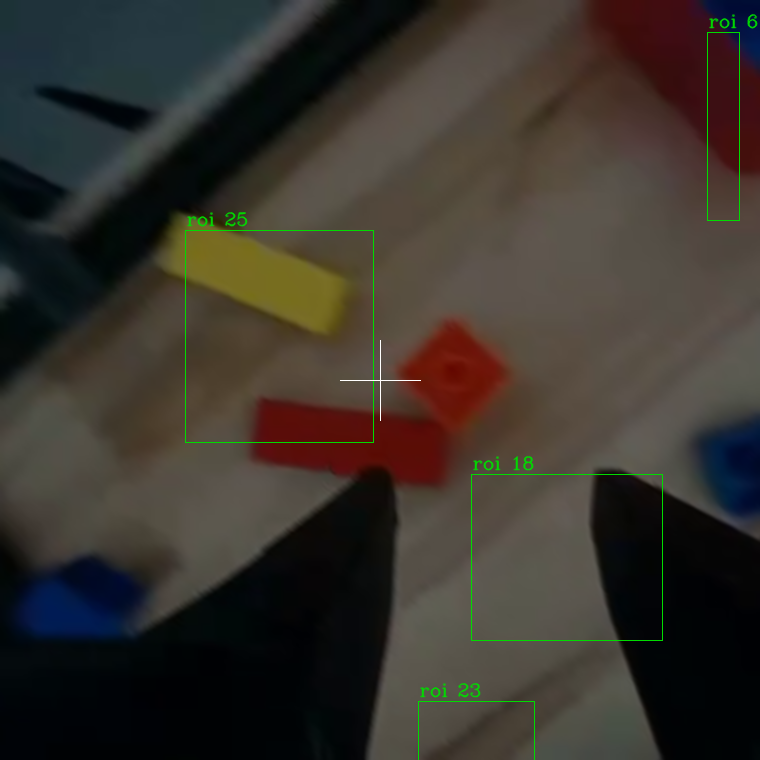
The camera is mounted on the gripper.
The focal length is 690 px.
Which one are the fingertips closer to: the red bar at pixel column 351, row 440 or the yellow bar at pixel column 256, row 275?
The red bar
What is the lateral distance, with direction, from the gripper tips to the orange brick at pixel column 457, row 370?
Left by 4 millimetres
